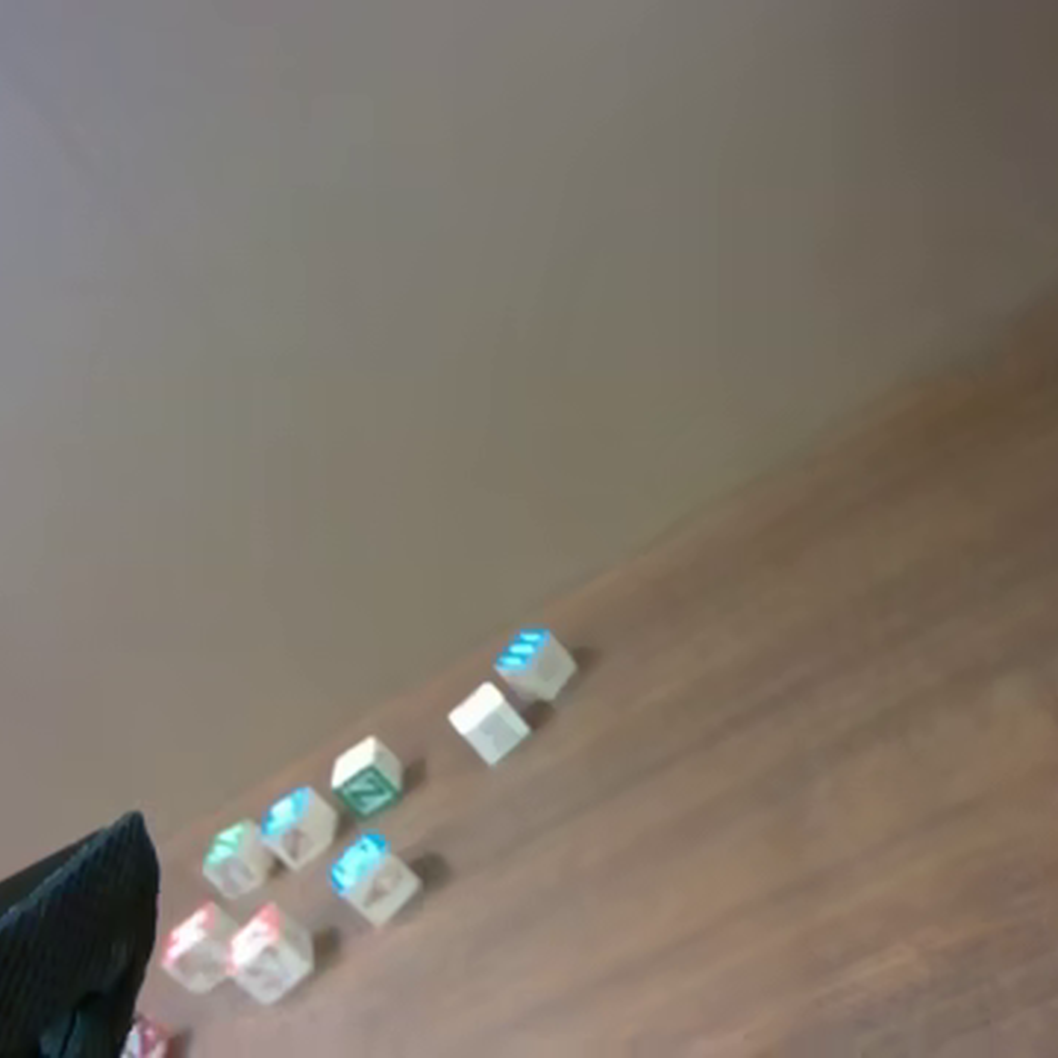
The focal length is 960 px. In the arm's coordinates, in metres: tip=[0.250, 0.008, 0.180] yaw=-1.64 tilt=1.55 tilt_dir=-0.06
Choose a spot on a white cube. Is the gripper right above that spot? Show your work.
White cube: at (268, 959)
Where the gripper would land: below the image
Error right in the image ≈ -0.321 m
Error up in the image ≈ 0.256 m
Image right, in the arm's axes = (cos(yaw), sin(yaw)) = (cos(-1.64), sin(-1.64)) = (-0.069, -0.998)
Image up, in the arm's axes = (-sin(yaw), cos(yaw)) = (0.998, -0.069)
Move = error right * image right + error up * image up = -0.321 * (-0.069, -0.998) + 0.256 * (0.998, -0.069) = (0.278, 0.303) m
Target = tip + move = (0.250, 0.008) + (0.278, 0.303) = (0.528, 0.311) m
Distance to move = sqrt(0.278^2 + 0.303^2) = 0.411 m
Lined up (within 0.02 m)? 0.411 >= 0.02, so no
